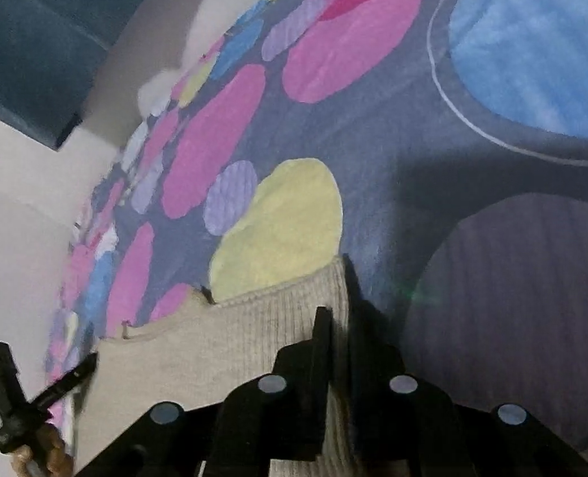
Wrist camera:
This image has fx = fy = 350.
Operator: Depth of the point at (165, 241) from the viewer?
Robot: 27.8 cm or so.
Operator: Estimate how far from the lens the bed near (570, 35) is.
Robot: Estimated at 8.2 cm.
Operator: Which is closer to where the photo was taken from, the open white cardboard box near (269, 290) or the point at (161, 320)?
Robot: There isn't an open white cardboard box in this view.
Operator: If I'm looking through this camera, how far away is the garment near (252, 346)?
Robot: It's 14.7 cm away.
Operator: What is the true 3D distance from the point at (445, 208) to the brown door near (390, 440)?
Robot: This photo doesn't show any brown door.
